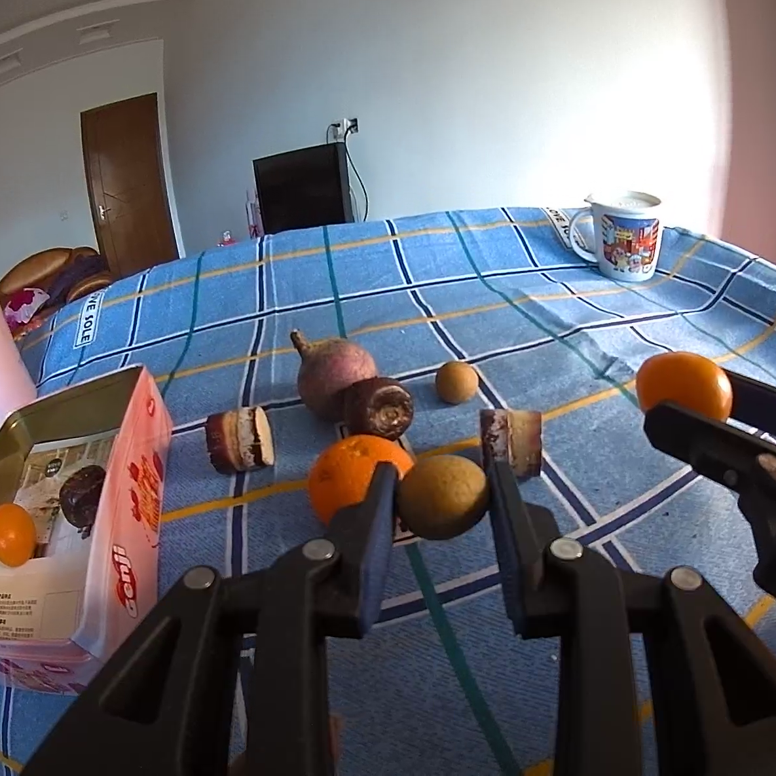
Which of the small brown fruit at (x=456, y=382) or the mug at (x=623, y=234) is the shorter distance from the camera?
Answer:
I'd say the small brown fruit.
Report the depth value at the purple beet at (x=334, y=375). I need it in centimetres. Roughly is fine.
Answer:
Looks like 21 centimetres.
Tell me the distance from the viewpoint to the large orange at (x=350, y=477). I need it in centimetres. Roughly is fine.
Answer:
The depth is 15 centimetres.
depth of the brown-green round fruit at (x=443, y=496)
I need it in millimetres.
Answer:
Depth: 104 millimetres.
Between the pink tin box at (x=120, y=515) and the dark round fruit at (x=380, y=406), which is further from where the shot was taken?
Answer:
The dark round fruit is further.
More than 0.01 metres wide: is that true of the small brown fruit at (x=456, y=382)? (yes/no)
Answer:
yes
